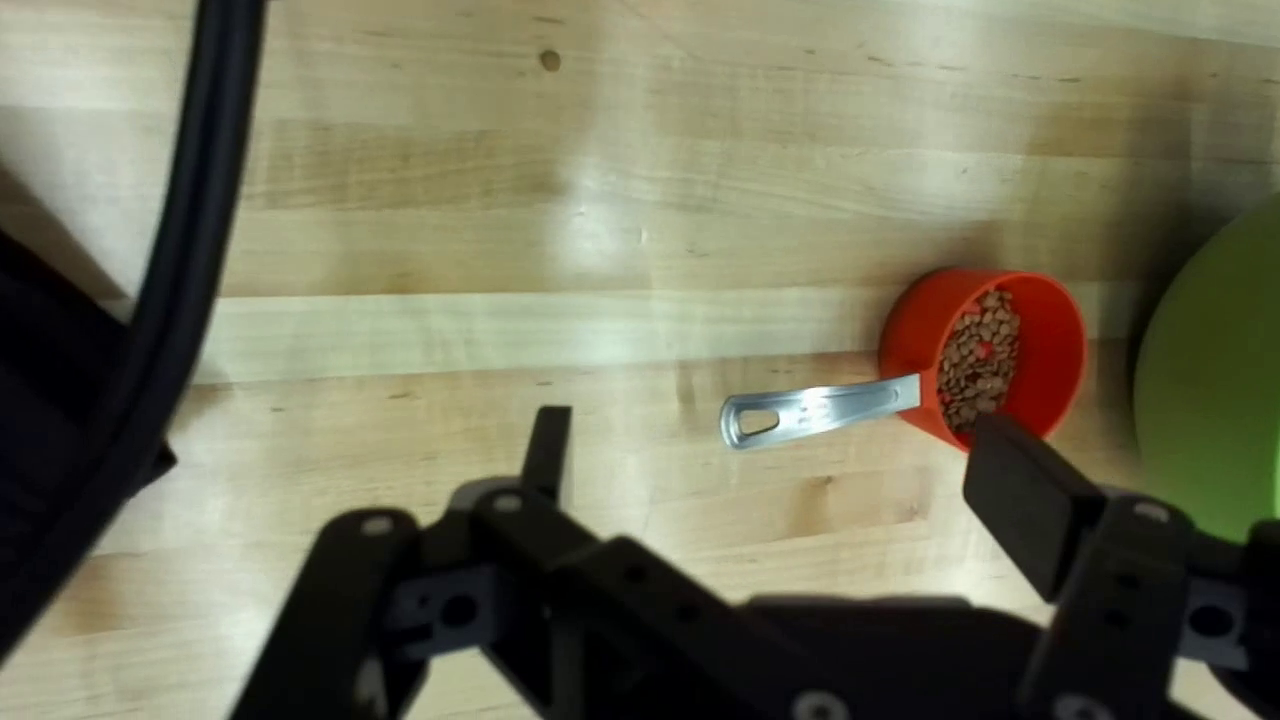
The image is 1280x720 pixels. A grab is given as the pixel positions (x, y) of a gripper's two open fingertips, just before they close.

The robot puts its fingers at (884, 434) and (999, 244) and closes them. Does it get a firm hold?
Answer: Yes

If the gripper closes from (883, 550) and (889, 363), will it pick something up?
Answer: No

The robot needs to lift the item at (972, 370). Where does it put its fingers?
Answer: [[908, 255], [930, 457]]

